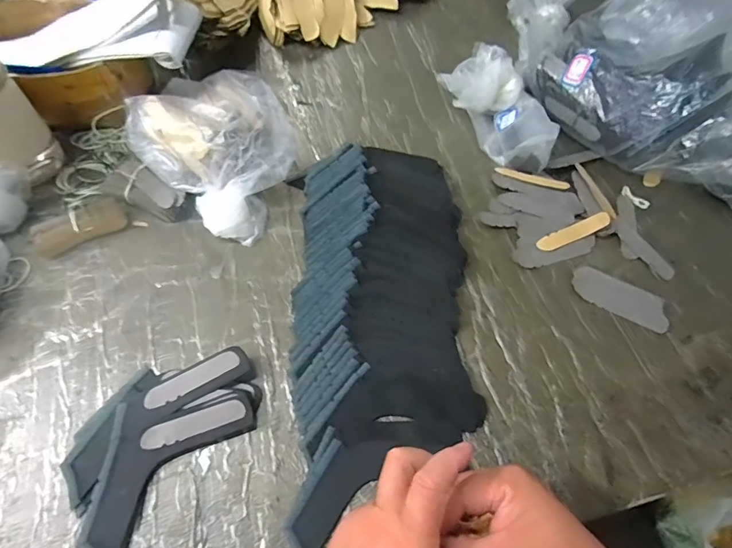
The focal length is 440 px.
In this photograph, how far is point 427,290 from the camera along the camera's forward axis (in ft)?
1.41

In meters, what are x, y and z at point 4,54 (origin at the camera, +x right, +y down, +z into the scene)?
(-0.437, -0.266, 0.531)

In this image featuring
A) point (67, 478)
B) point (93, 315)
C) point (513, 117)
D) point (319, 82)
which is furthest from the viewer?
point (319, 82)

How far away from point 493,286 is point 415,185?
141 mm

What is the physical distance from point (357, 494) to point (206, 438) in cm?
13.4

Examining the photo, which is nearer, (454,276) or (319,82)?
(454,276)

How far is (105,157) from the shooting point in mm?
511

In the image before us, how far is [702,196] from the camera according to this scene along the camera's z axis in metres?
0.50

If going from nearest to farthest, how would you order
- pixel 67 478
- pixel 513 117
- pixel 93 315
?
pixel 67 478 → pixel 93 315 → pixel 513 117

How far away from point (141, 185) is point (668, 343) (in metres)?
0.56

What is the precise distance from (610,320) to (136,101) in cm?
54.8

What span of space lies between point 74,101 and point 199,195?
0.19 metres

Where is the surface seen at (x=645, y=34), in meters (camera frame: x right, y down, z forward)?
(0.329, -0.283, 0.517)

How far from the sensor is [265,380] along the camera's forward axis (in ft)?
1.31

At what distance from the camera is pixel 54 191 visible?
49.1 centimetres

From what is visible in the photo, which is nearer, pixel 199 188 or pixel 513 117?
pixel 199 188

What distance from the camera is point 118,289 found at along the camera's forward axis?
1.452ft

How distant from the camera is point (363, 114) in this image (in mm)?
569

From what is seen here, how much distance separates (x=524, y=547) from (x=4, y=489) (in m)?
0.39

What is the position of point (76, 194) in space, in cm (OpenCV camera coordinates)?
(-32.2, -8.9, 48.8)

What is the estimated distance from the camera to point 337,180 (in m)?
0.48

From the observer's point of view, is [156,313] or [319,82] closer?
[156,313]

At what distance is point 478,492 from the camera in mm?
282
